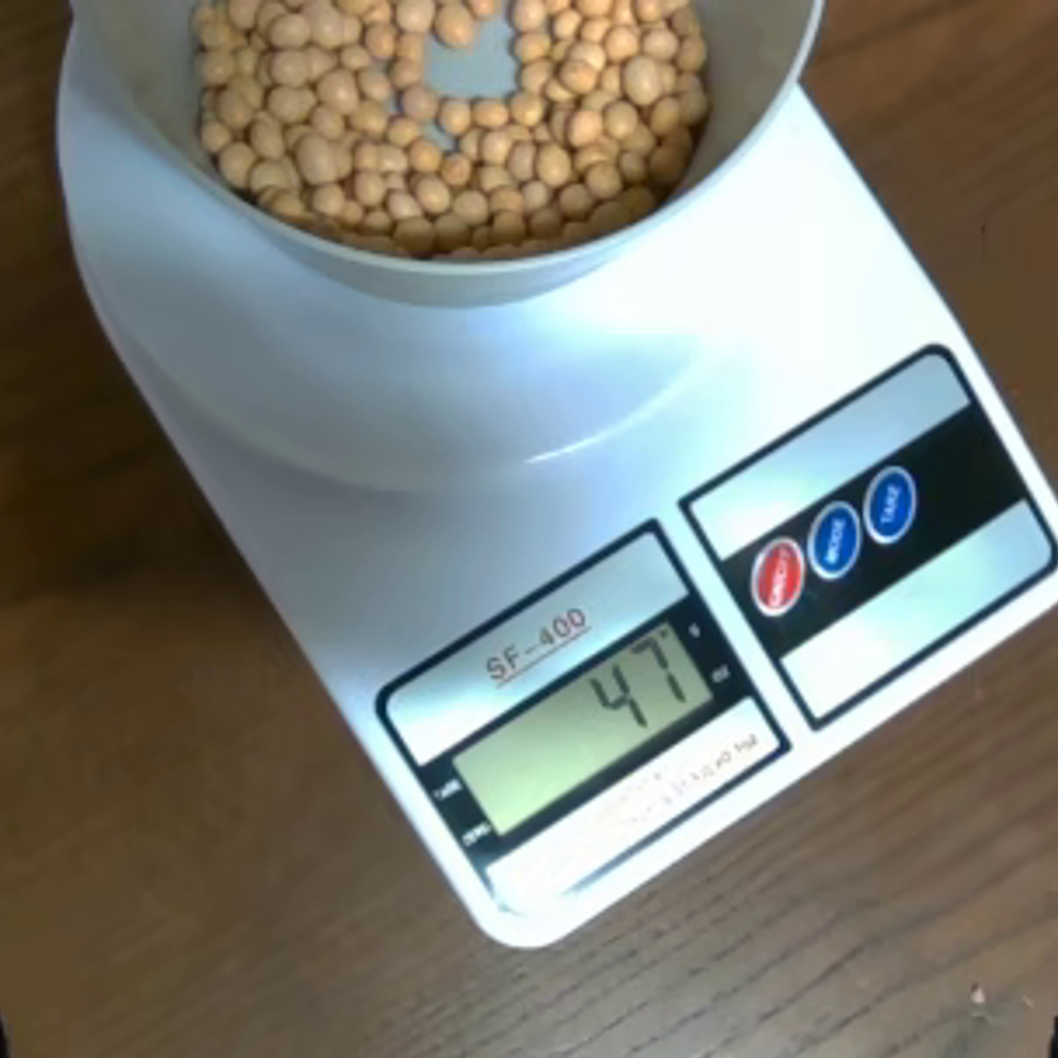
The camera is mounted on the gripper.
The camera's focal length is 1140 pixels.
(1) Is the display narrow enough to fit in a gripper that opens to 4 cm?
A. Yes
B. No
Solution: A.
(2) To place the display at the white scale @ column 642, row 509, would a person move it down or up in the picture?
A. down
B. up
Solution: B.
